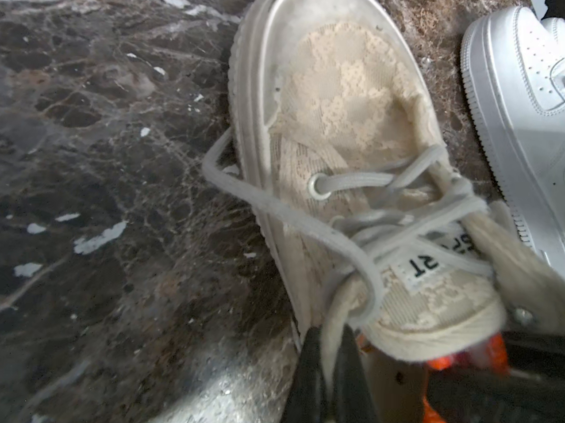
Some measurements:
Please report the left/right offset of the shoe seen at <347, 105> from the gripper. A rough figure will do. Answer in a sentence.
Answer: That's 11 mm to the right.
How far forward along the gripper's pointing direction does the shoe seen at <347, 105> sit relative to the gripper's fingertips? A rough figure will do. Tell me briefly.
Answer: Roughly 66 mm ahead of the tips.
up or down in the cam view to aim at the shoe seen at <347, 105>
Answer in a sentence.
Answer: It's up.
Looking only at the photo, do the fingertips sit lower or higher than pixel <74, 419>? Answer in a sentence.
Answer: The fingertips are higher in the photo.
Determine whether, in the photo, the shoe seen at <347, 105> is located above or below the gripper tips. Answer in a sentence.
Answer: In the photo, the shoe seen at <347, 105> is above the gripper tips.
